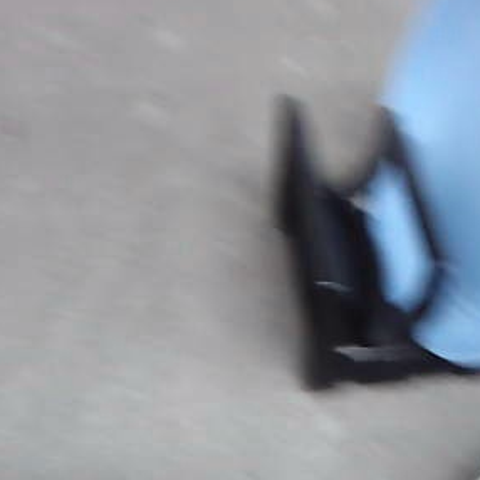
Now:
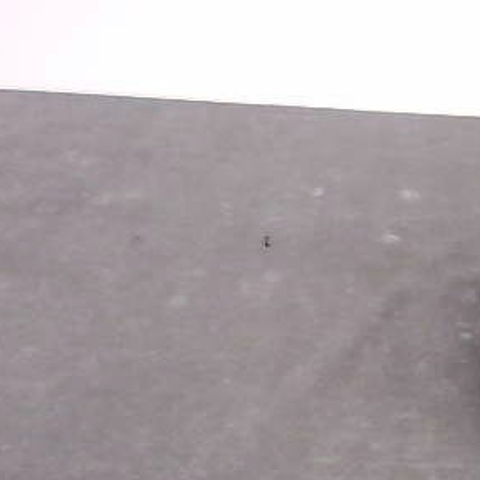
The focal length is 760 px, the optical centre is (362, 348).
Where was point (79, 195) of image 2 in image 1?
out of view
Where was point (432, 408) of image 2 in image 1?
[192, 345]
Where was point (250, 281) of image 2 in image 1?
[1, 192]
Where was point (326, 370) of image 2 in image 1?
[89, 310]
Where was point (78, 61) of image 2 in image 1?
out of view
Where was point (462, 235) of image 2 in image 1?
[226, 104]
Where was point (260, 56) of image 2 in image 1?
out of view
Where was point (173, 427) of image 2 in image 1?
out of view
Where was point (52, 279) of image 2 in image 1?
out of view
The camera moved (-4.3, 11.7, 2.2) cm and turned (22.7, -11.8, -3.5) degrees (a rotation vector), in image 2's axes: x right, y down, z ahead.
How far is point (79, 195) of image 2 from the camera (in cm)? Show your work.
Same point in image 1: out of view, so can't triangulate
Estimated depth ≈ 51.0 cm
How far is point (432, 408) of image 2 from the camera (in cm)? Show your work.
Same point in image 1: (192, 345)
Lens distortion: small
Without the rotation = (192, 345) rotated by (-22.7, 11.8, 3.5) degrees = (337, 653)
Shift in y = 653 − 408 = 245 px
Pixels from centre = 653 − 348 = 305 px
Depth = (focal length × move down − pixels from centre × move ahead) ÷ shift = (760 × 11.7 − 305 × 2.2) ÷ 245 = (8892 − 671) ÷ 245 = 8221 ÷ 245 = 33.6 cm
